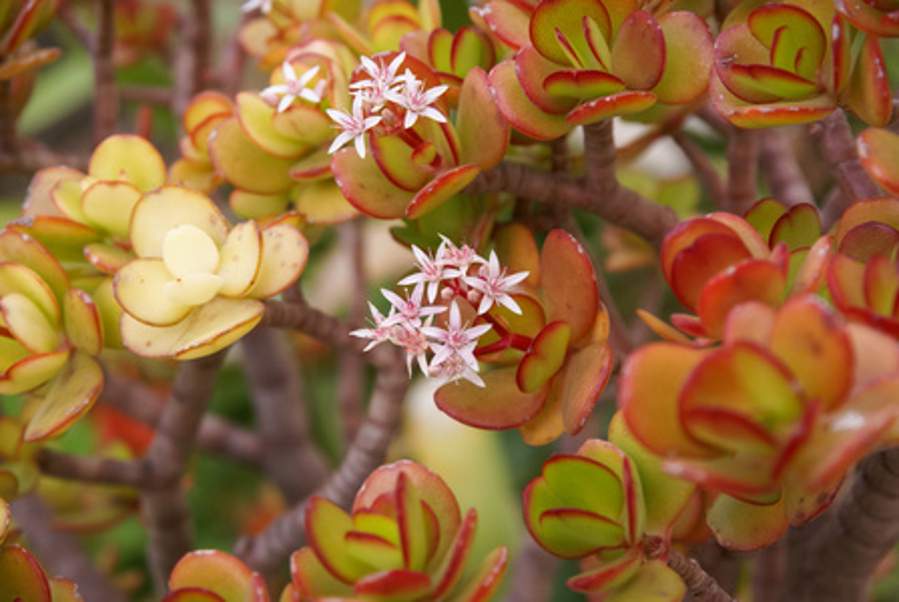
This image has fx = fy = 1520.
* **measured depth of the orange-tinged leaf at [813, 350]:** 0.391 m
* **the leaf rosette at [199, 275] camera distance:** 0.484 m
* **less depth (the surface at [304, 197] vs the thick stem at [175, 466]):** the surface at [304, 197]
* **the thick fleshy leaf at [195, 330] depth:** 0.485 m
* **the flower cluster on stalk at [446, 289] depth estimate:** 0.480 m
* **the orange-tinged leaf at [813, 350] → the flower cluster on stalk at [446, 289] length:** 0.131 m
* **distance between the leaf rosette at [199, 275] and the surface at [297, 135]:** 0.068 m
